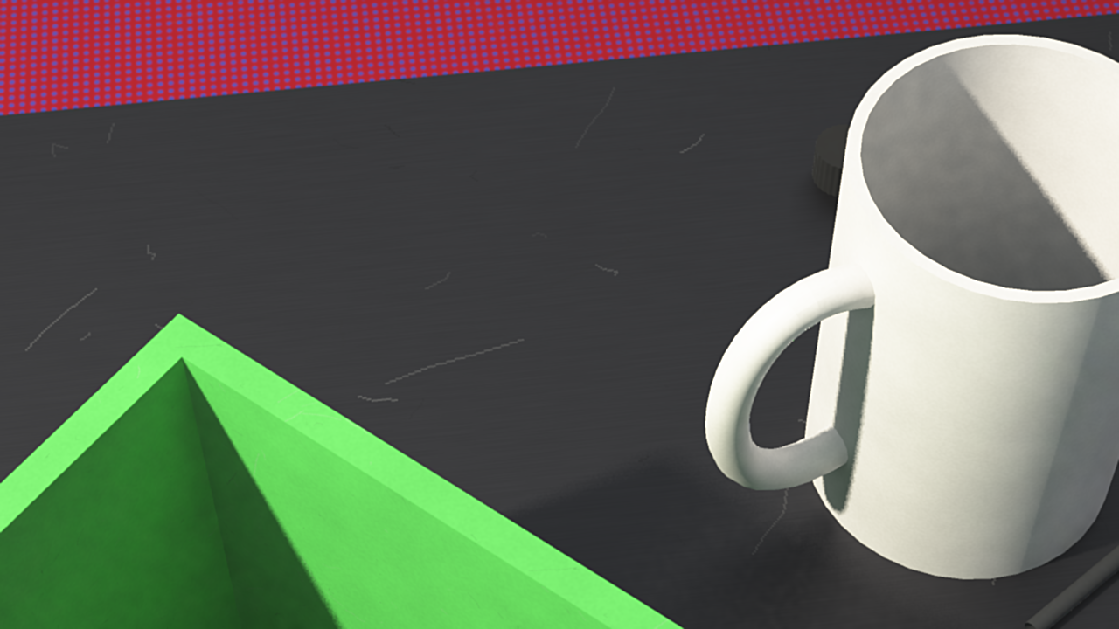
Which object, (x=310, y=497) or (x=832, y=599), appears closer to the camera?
(x=310, y=497)

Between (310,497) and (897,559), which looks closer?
(310,497)

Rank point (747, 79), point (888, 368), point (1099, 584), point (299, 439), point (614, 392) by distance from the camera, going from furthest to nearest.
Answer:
point (747, 79) > point (614, 392) > point (1099, 584) > point (888, 368) > point (299, 439)

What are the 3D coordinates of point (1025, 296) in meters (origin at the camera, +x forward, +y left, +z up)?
(0.481, -0.097, 0.004)

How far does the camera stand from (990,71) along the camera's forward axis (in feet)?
1.747

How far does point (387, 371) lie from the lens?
1.989 ft

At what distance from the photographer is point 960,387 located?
50.8 centimetres

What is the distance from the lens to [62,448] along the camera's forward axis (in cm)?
44.6

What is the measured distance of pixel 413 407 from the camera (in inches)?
23.59

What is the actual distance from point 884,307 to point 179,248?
21.5 cm

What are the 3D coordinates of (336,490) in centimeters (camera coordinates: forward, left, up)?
(45.7, 4.4, -3.5)

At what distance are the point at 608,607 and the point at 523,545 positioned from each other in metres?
0.021

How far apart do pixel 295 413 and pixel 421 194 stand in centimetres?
19.9

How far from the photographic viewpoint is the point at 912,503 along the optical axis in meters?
0.549

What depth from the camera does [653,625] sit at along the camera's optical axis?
0.423m

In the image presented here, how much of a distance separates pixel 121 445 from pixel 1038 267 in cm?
24.4

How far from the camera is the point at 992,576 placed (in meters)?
0.567
